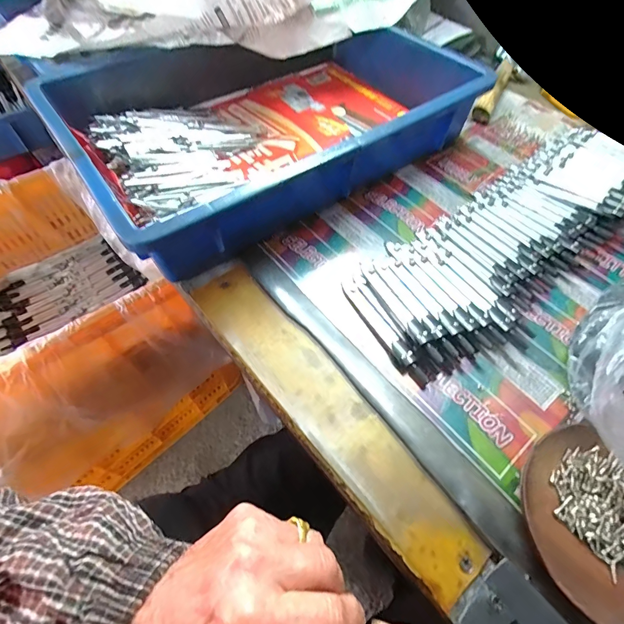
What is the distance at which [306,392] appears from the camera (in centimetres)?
27.6

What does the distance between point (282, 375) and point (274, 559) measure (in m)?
0.127

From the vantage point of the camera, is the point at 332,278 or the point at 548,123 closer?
the point at 332,278

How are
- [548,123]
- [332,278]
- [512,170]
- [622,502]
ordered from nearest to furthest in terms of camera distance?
[622,502] < [332,278] < [512,170] < [548,123]

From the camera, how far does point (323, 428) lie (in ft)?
0.856

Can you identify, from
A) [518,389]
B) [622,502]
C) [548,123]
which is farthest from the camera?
[548,123]

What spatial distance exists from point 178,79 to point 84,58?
0.099 metres

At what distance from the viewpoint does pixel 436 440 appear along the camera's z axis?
0.837ft

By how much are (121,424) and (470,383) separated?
55.9cm

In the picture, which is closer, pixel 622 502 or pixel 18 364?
pixel 622 502

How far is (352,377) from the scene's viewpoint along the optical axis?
278 mm

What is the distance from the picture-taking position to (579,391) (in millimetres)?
259

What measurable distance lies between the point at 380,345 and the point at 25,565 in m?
0.254

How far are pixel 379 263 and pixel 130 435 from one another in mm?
543

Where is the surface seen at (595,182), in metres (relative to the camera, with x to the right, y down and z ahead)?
(0.299, -0.137, 0.383)

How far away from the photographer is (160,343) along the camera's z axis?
56.2cm

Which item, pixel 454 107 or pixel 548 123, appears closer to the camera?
pixel 454 107

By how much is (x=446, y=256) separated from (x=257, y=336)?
19.2cm

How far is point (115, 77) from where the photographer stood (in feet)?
1.361

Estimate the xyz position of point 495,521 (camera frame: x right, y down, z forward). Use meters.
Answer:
(0.116, 0.132, 0.229)

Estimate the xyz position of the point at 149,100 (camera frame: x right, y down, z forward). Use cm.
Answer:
(-20.3, -26.4, 45.2)

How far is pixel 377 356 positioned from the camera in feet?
0.969

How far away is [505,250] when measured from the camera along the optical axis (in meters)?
0.339
